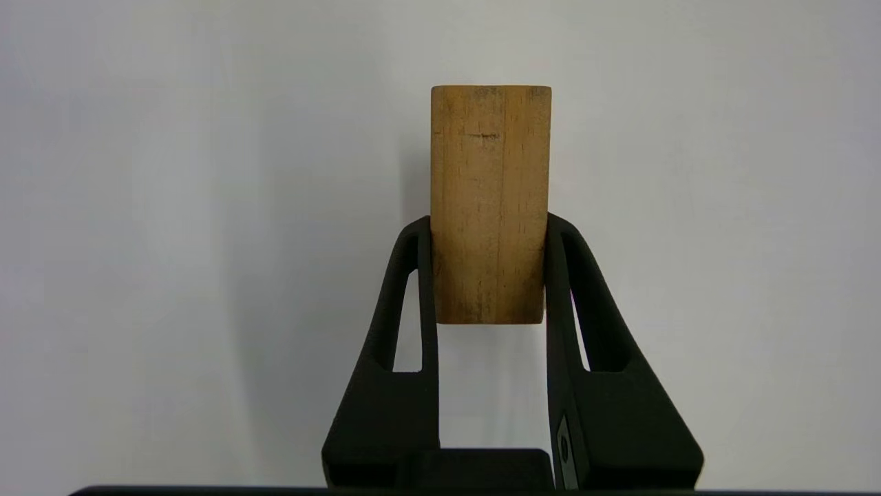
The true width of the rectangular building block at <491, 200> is 3.2 centimetres.
